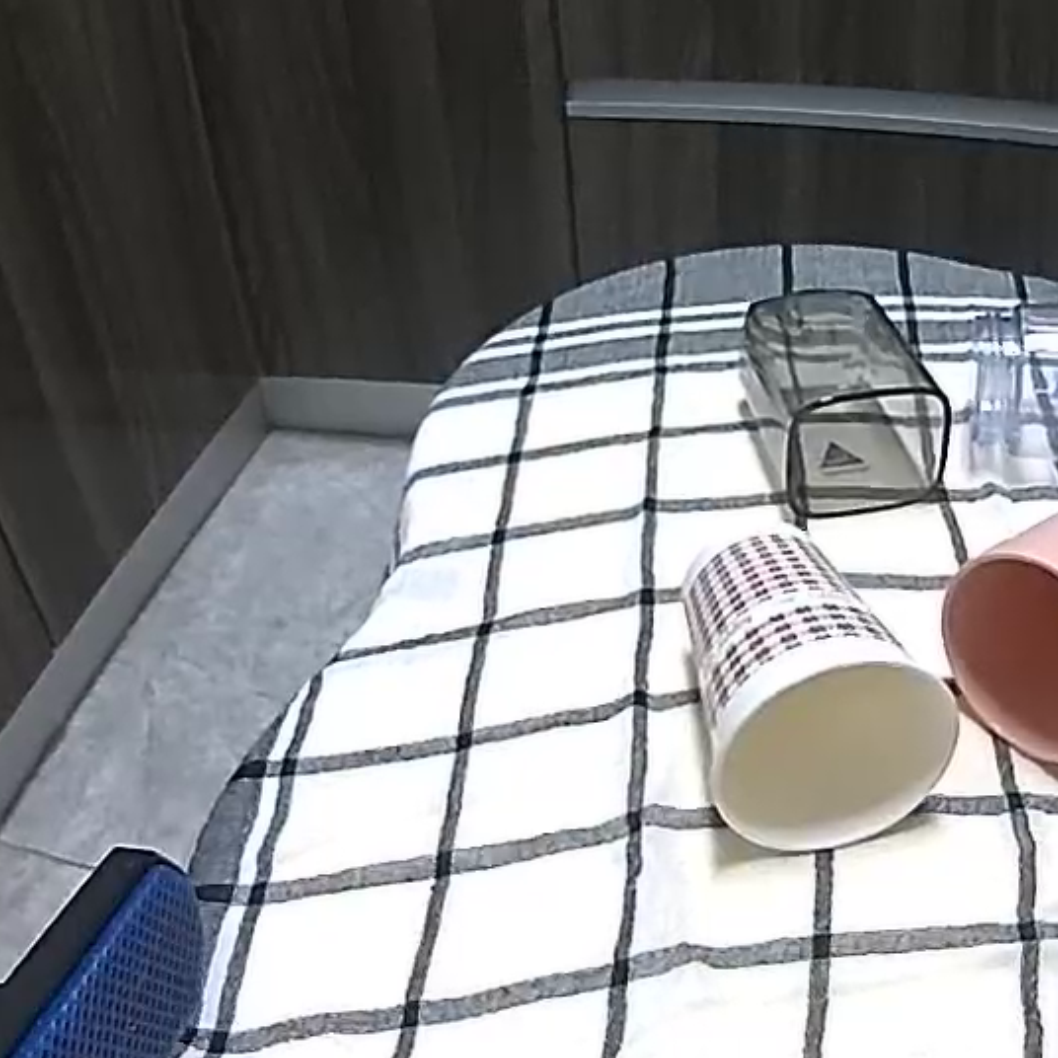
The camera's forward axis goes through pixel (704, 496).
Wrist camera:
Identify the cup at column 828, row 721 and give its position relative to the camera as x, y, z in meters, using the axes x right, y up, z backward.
(0.036, -0.058, -0.337)

